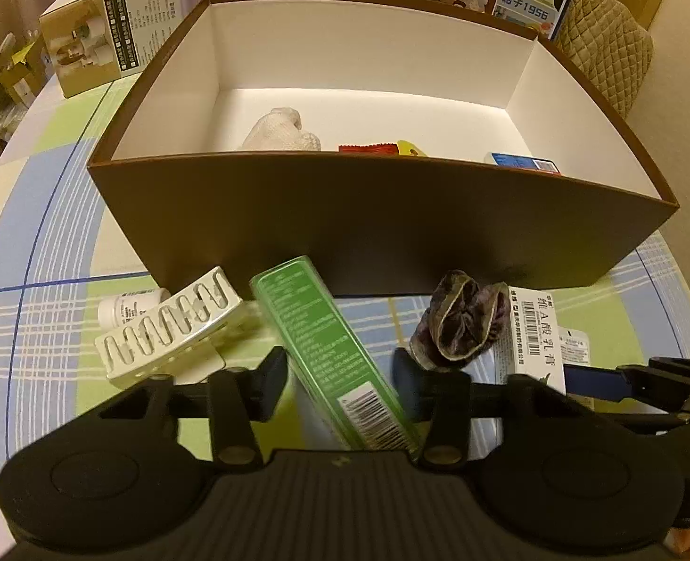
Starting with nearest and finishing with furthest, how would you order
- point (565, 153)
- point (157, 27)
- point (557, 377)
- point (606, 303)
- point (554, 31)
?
point (557, 377), point (606, 303), point (565, 153), point (157, 27), point (554, 31)

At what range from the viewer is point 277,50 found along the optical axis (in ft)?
0.95

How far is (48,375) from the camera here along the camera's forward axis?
173 millimetres

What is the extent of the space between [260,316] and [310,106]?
0.22 m

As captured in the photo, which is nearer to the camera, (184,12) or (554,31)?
(184,12)

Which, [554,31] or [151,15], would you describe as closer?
[151,15]

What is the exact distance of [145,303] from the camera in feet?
0.60

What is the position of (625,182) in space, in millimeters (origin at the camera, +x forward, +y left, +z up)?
(206, -223, 76)

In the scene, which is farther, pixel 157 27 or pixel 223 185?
pixel 157 27

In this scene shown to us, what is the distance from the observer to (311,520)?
4.6 cm

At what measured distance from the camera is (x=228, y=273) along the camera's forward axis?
0.19 m

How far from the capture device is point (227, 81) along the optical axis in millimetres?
316

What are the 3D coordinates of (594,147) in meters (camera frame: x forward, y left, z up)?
(0.236, -0.219, 0.114)

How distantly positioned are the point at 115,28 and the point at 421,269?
1.425ft

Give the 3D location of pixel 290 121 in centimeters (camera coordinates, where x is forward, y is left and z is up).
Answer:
(21.7, 3.6, 10.6)

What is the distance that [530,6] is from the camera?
355 millimetres

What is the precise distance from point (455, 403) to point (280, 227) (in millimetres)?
109

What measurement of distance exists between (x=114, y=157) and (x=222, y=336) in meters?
0.12

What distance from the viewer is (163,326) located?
16.4 centimetres

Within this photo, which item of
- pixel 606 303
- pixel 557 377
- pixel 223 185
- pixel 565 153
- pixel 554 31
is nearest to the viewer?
pixel 223 185

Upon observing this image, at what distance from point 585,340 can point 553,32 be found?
0.48m

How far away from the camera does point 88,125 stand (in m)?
0.29

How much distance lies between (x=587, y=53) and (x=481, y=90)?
0.45 meters
